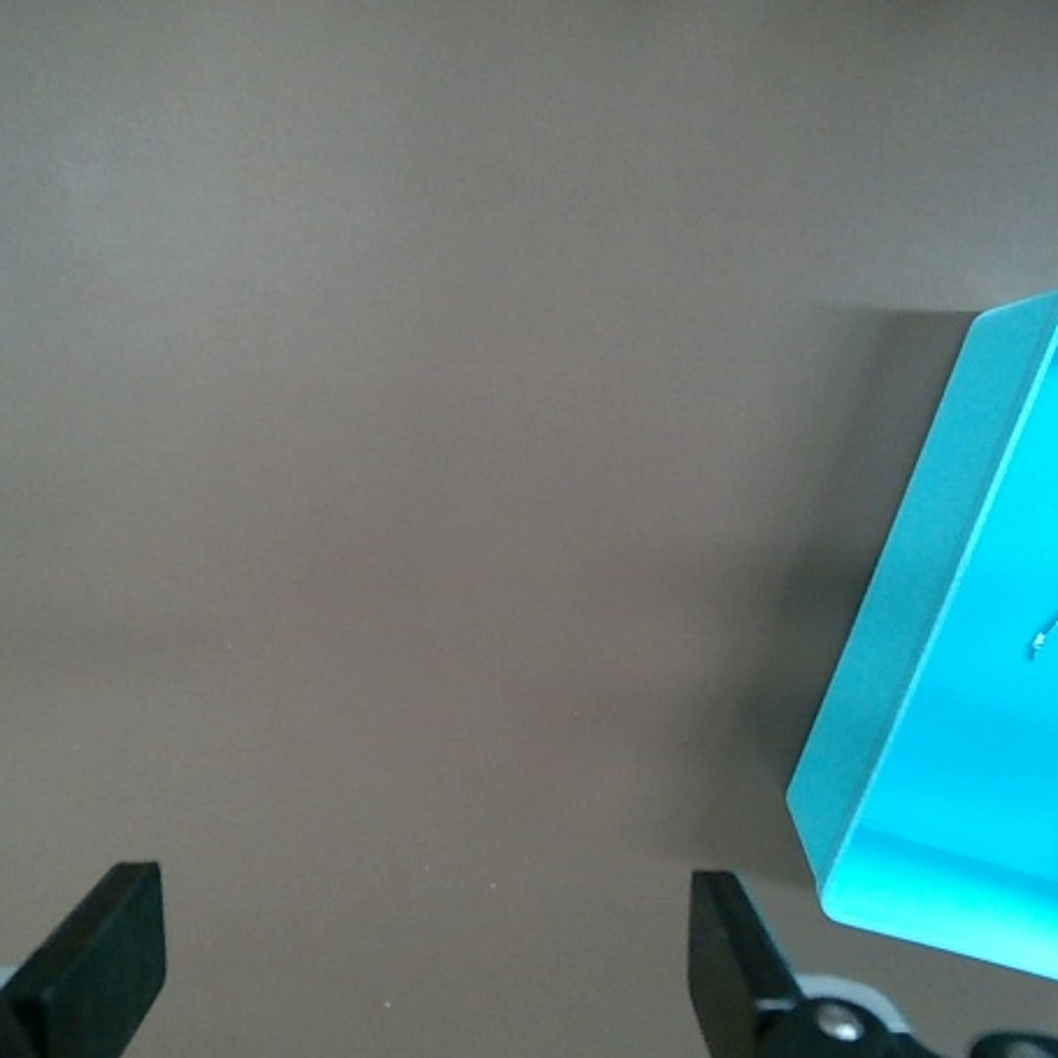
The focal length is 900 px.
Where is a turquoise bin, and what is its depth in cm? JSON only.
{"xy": [1012, 789], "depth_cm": 53.5}
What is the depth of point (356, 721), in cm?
53.6
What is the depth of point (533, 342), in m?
0.488
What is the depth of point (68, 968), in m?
0.117
